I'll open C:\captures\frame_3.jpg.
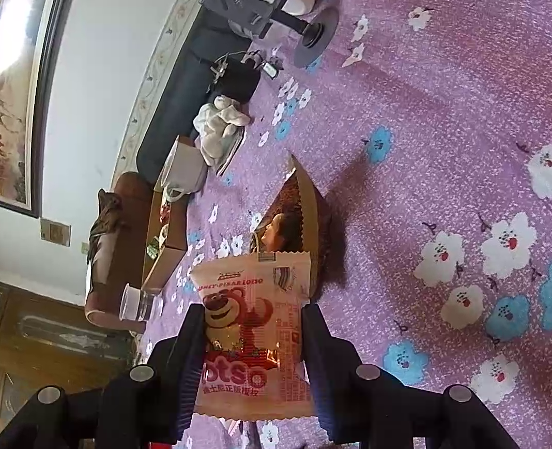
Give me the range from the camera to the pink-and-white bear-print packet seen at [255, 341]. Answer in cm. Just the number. 11.0
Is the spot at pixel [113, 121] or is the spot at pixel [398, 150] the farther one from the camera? spot at pixel [113, 121]
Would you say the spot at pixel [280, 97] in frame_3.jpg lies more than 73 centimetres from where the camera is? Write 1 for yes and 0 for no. 0
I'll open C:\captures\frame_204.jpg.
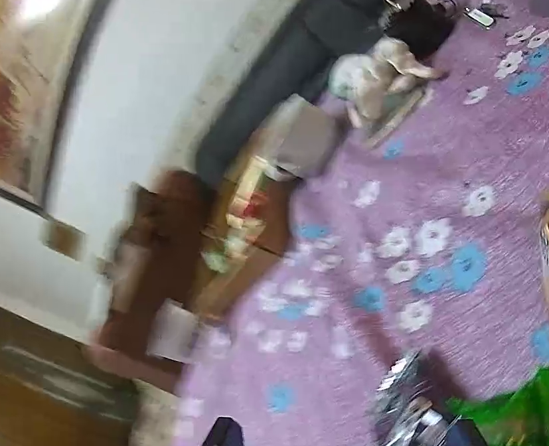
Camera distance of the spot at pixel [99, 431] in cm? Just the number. 277.0
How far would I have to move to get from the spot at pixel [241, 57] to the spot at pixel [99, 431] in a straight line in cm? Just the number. 286.1
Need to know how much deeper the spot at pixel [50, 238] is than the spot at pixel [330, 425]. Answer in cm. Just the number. 223.9
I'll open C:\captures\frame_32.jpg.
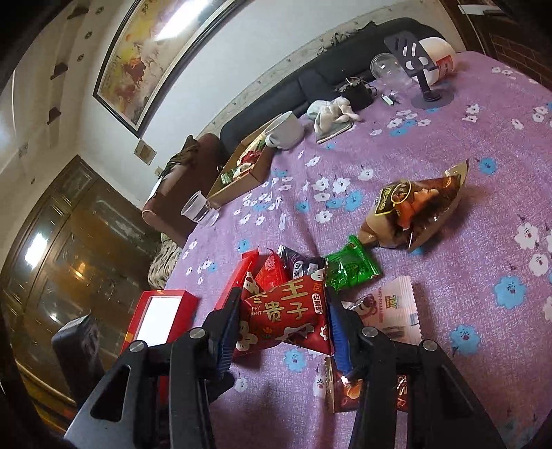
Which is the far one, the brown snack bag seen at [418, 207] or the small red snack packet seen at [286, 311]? brown snack bag
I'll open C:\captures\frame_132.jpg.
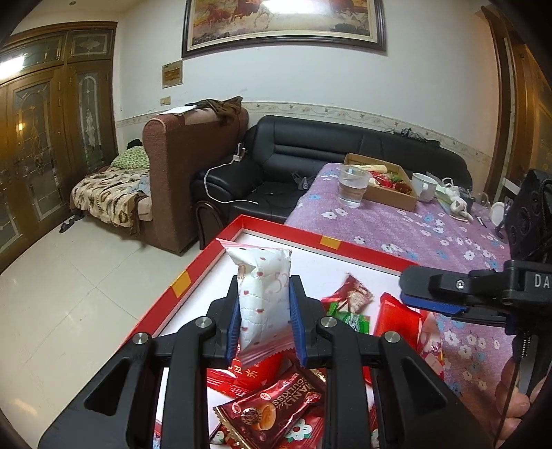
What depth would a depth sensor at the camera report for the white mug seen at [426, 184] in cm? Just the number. 44.3
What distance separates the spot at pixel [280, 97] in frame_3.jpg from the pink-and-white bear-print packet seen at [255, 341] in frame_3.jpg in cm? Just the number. 29.6
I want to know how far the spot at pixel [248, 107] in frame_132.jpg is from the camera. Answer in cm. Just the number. 169.8
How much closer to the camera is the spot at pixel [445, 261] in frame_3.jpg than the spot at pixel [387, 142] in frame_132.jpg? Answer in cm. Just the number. 115.0
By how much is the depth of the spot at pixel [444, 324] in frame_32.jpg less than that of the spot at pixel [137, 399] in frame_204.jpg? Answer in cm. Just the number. 302.0
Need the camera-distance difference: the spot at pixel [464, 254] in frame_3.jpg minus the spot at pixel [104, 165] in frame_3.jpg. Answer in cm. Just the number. -177.1
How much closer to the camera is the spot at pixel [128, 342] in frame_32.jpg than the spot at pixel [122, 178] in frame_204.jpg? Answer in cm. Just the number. 173.1
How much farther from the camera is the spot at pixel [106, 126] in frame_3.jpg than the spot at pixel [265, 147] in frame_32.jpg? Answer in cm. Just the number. 117.3
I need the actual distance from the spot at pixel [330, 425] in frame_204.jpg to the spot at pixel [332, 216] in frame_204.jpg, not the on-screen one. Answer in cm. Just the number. 19.1
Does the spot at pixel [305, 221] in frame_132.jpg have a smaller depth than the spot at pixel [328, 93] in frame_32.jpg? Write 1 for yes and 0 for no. 1
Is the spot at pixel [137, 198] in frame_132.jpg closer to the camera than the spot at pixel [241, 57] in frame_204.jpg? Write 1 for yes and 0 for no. 1
